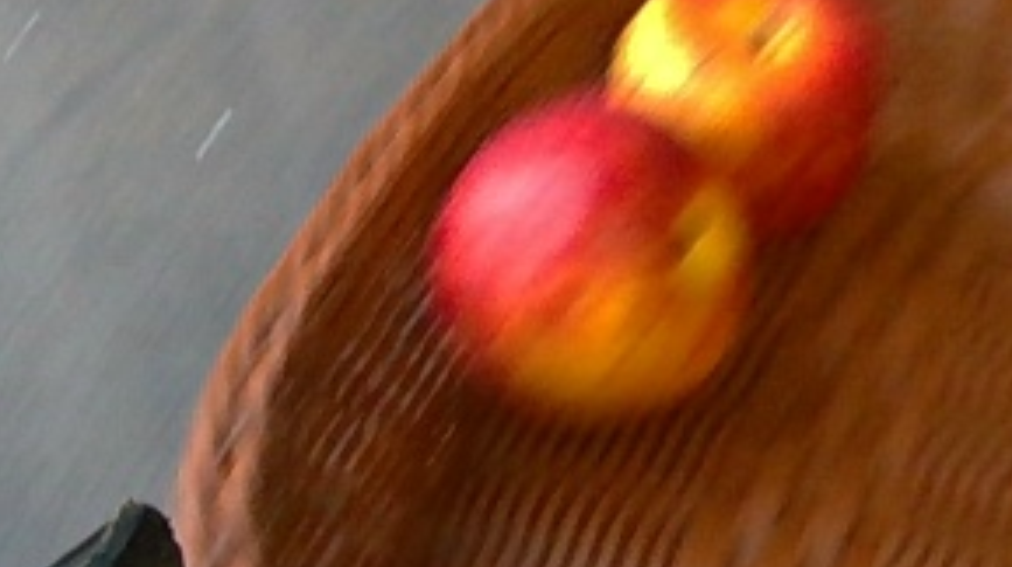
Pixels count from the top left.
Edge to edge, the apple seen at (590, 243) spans 69 millimetres.
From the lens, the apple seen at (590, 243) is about 285 millimetres away.
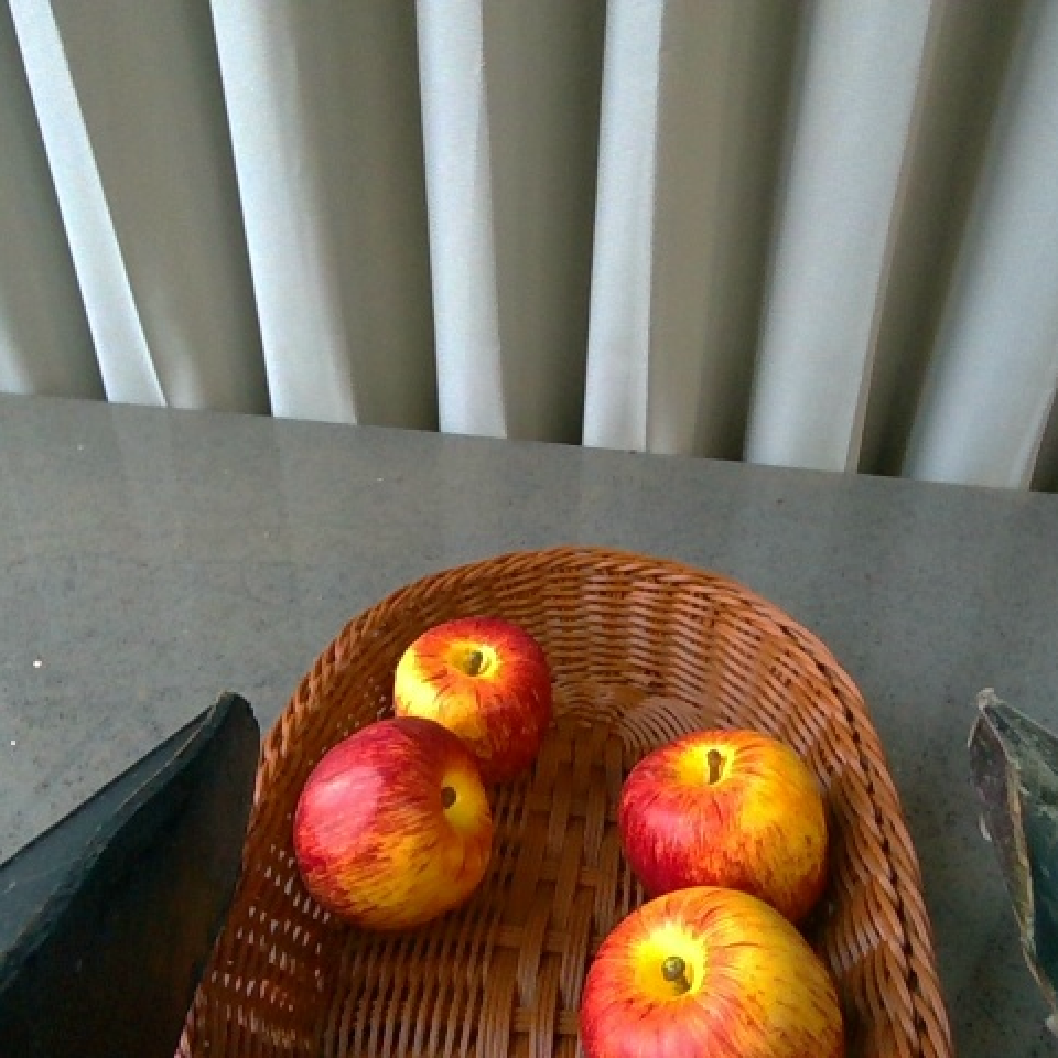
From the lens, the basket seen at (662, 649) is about 444 millimetres away.
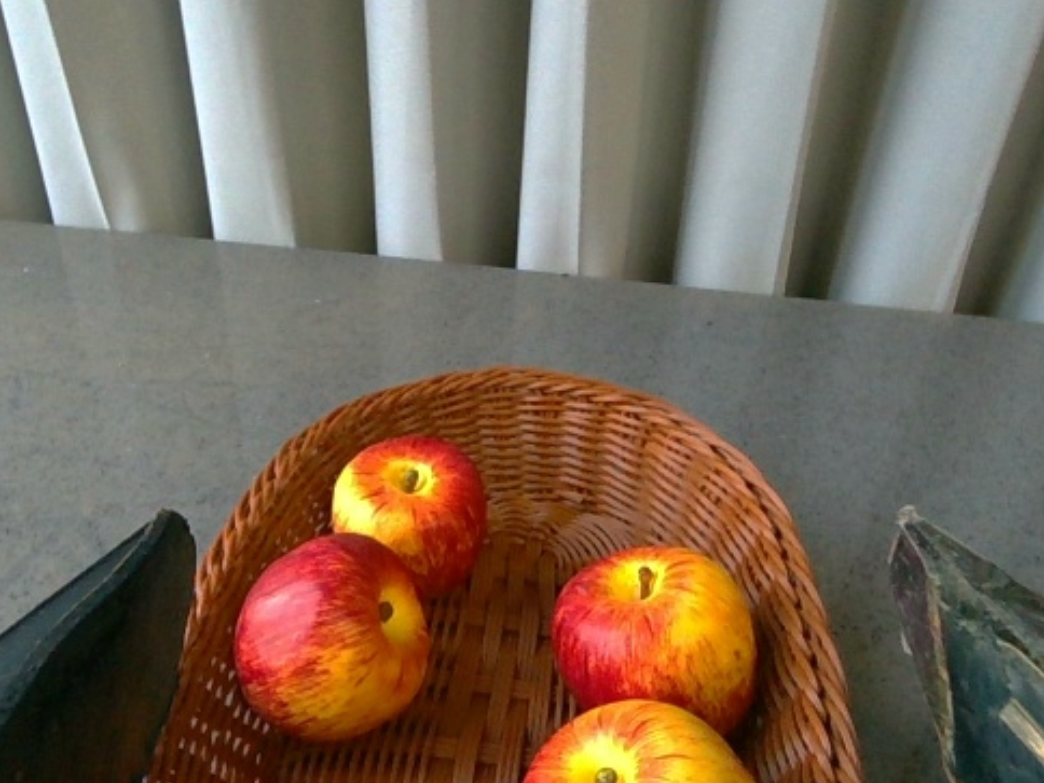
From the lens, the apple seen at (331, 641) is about 292 millimetres away.
